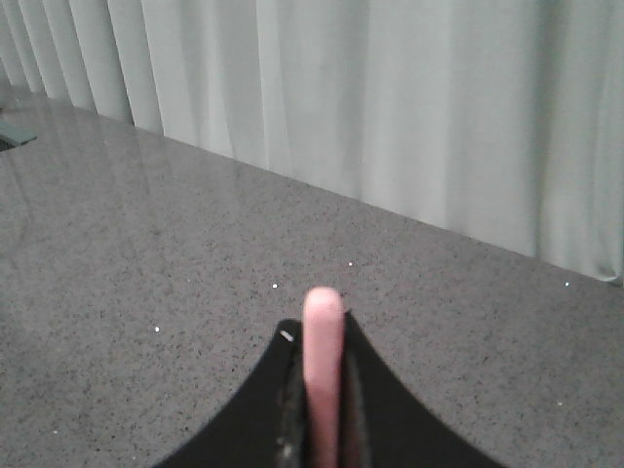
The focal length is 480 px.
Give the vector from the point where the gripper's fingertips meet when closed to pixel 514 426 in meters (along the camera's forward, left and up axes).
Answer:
(0.264, -0.158, -0.128)

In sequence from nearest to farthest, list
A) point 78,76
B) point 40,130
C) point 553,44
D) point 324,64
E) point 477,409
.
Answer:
point 477,409 → point 553,44 → point 324,64 → point 40,130 → point 78,76

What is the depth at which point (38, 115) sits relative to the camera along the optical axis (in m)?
1.132

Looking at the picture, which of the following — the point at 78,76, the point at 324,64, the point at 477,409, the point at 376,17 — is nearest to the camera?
the point at 477,409

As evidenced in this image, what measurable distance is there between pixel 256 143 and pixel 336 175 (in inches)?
6.61

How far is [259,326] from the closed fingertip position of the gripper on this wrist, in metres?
0.382

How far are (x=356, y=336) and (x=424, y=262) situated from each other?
1.613 ft

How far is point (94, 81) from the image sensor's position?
1.065m

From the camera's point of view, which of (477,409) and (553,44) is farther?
(553,44)

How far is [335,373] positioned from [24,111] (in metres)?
1.303

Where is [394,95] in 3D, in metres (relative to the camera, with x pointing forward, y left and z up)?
(0.618, -0.110, 0.164)

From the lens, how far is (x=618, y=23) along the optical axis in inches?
16.38

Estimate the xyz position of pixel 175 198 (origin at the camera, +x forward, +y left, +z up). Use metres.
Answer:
(0.737, 0.204, 0.037)

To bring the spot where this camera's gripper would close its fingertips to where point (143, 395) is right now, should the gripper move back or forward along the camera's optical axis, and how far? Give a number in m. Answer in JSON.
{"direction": "forward", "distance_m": 0.302}

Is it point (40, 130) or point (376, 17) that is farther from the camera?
point (40, 130)

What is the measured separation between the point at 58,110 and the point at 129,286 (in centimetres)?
80.0

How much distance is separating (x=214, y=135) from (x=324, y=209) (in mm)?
305

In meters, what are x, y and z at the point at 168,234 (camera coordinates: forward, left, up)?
(0.646, 0.189, -0.016)

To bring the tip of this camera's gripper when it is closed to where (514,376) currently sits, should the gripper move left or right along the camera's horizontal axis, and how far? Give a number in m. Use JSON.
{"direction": "right", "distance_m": 0.177}

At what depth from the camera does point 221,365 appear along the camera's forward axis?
0.444 metres

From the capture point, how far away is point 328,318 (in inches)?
3.58

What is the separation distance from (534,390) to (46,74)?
1.257 metres

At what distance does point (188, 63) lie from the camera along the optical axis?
0.849 m

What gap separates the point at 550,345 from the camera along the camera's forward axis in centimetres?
45.4

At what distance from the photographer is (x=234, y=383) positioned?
42.6cm

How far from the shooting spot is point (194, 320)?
0.498 metres

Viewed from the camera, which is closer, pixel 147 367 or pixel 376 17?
pixel 147 367
